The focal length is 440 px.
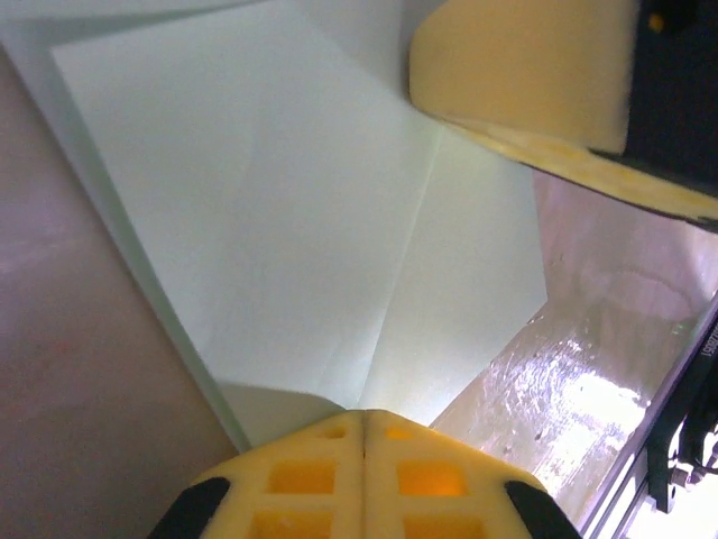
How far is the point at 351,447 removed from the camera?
2.90 inches

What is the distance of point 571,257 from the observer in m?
0.145

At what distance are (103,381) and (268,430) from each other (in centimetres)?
3.0

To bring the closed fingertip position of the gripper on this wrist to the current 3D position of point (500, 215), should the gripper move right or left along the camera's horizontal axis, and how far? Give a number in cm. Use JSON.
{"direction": "right", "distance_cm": 3.6}

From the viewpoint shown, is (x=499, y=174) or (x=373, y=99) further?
(x=499, y=174)

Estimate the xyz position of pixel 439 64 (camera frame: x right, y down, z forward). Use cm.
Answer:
(1.4, -3.6, 7.8)

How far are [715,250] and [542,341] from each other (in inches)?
8.07

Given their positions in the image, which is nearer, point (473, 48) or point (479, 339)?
point (473, 48)

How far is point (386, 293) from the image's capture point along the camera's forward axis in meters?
0.093

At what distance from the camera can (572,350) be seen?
159mm

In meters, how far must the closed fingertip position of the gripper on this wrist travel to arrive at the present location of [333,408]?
0.009

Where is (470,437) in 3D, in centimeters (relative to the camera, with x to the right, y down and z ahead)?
(3.2, 4.8, 12.5)

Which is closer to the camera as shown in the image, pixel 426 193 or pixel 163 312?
pixel 163 312

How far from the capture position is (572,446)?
176mm

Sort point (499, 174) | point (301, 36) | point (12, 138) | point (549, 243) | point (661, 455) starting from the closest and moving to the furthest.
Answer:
1. point (12, 138)
2. point (301, 36)
3. point (499, 174)
4. point (549, 243)
5. point (661, 455)

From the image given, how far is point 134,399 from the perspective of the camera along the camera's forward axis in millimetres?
64

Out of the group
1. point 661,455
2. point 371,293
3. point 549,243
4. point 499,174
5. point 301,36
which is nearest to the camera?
point 301,36

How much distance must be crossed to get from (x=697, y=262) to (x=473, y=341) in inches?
8.16

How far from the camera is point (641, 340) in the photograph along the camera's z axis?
0.682 feet

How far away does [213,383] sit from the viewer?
0.235ft

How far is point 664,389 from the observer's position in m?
0.249

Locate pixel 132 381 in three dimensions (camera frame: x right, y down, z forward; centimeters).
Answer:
(-3.3, 1.6, 6.3)

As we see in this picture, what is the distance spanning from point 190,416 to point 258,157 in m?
0.042

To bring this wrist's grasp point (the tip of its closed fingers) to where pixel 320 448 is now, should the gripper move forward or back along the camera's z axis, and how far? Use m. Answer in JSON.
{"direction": "back", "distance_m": 0.022}

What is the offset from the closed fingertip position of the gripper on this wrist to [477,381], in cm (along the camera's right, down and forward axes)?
(3.2, 0.1, 2.6)

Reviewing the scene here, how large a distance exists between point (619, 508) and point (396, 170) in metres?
0.245
